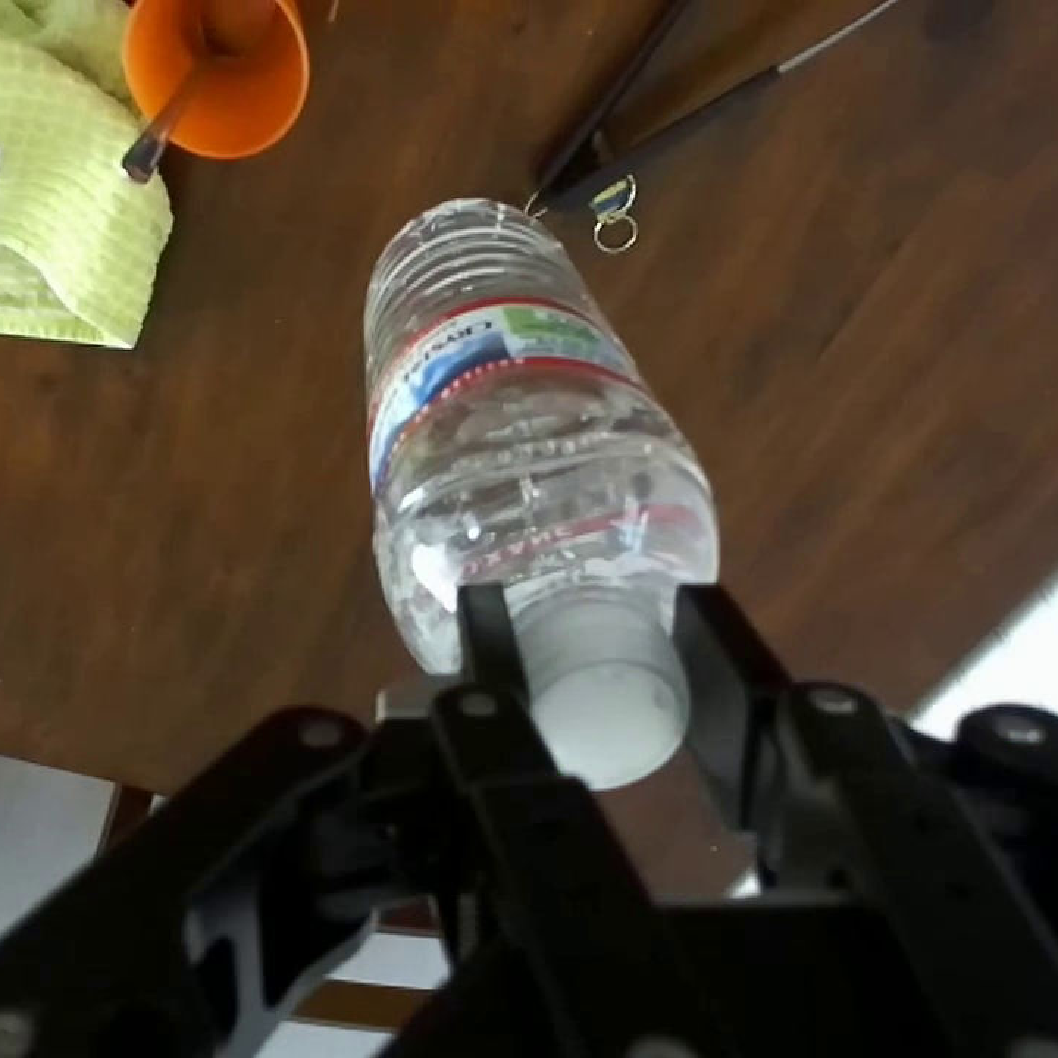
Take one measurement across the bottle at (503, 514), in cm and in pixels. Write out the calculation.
Real span: about 6.2 cm
Edge pixels: (382, 592), (665, 411)
Span in the image = sqrt((665 - 382)^2 + (592 - 411)^2) = 336 px
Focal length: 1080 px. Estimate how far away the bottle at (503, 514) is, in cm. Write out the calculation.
Depth = focal length * real span / span in the image = 1080 * 6.2 / 336 = 19.9 cm
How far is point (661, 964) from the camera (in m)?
0.077
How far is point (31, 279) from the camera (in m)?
0.565
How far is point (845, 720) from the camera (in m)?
0.123
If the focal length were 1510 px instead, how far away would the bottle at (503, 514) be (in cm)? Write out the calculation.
Depth = focal length * real span / span in the image = 1510 * 6.2 / 336 = 27.9 cm
